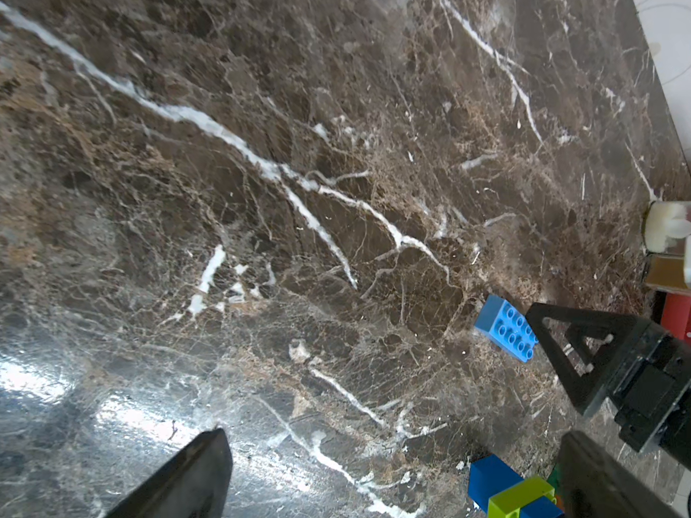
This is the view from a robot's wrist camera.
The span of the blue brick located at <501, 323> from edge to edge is 3 cm.
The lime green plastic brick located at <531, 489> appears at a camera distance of 30 cm.
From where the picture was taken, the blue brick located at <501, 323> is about 30 cm away.
